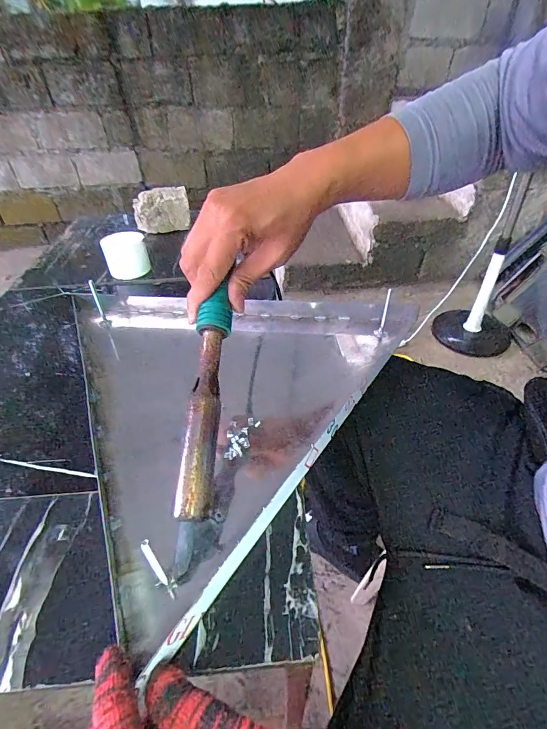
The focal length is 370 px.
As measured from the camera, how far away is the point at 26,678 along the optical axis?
22.3cm

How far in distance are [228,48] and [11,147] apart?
4.534 feet

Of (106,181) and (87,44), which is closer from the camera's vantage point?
(87,44)

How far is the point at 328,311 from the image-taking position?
0.503 metres

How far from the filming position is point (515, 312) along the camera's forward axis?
1.461 m

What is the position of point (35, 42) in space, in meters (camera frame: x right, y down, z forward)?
(-1.183, -1.606, 1.861)

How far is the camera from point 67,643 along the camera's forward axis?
0.235 metres

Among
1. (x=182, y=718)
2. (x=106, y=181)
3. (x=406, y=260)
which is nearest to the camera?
(x=182, y=718)

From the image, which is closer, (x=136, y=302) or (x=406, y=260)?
(x=136, y=302)

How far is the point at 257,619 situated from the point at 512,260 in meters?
1.687

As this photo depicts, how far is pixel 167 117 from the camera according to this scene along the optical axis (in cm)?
217.0

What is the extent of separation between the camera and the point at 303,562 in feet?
0.886

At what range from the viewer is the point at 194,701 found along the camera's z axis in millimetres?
196

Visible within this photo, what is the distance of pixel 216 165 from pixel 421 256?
66.26 inches

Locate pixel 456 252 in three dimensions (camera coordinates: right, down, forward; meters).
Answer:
(0.833, -0.511, 1.704)

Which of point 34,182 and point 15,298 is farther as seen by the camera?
point 34,182

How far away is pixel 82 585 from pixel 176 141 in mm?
2618

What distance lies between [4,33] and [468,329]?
2592 millimetres

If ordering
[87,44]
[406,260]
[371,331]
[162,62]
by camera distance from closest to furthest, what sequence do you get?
1. [371,331]
2. [406,260]
3. [87,44]
4. [162,62]

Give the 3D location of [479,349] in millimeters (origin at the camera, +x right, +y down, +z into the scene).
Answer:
(767, -55, 1389)

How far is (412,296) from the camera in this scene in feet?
5.527

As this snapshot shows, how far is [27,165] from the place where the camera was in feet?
7.400

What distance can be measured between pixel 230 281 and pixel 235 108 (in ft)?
8.491
